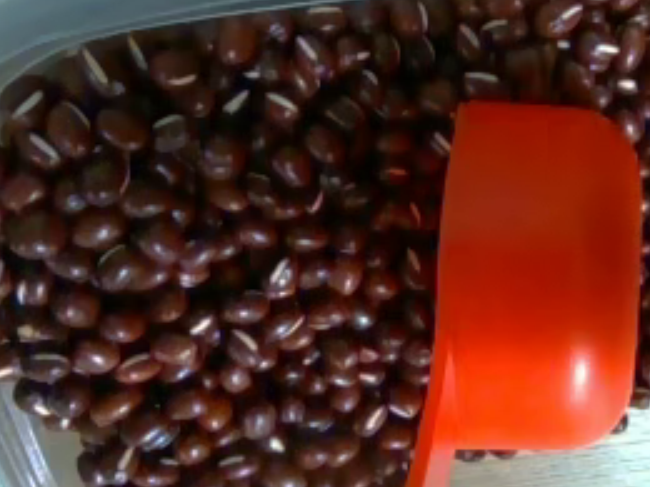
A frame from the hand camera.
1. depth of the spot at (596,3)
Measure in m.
0.13
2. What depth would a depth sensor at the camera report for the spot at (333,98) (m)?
0.13
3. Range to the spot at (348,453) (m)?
0.14
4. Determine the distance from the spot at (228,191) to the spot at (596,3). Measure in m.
0.07
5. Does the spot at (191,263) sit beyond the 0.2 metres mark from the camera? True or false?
false
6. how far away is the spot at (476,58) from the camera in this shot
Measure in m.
0.13
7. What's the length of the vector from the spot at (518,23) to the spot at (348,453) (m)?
0.08
